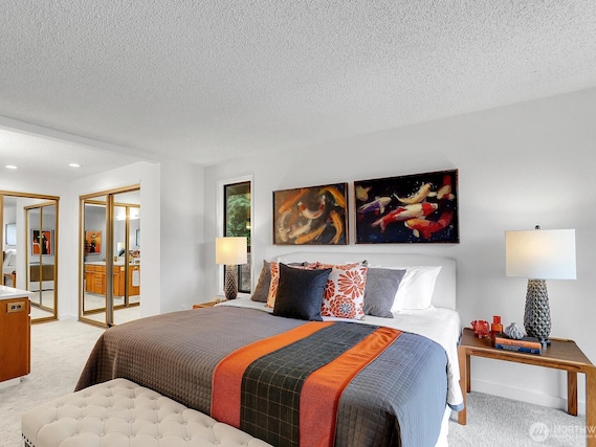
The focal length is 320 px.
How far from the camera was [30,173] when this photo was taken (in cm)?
500

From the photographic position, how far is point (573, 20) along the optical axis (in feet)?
5.63

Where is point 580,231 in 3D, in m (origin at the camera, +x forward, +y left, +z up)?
(2.49, -2.14, -0.06)

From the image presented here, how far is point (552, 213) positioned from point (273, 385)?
8.36 feet

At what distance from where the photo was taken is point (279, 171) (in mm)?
4058

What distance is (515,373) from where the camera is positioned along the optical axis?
2.66 metres

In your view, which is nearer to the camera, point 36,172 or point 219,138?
point 219,138

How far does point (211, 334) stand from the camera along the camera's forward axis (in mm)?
2057

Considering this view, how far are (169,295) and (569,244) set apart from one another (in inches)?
163

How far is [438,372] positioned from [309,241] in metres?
2.18

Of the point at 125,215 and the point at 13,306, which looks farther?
the point at 125,215

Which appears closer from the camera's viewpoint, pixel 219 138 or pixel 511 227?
pixel 511 227

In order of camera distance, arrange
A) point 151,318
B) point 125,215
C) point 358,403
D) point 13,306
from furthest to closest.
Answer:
point 125,215, point 13,306, point 151,318, point 358,403

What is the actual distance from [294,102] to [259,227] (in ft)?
6.40

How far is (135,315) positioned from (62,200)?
2.49 meters

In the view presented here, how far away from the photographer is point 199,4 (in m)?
1.54

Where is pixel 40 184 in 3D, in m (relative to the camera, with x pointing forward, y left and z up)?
(5.22, 4.28, 0.64)

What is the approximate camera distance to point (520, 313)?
8.75 ft

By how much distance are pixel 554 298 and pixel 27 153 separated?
566cm

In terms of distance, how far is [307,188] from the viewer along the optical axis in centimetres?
377

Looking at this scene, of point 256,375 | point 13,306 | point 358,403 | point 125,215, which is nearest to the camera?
point 358,403

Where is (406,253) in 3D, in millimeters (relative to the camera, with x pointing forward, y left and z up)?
(3149, -1058, -296)

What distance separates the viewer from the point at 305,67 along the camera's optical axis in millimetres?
2111
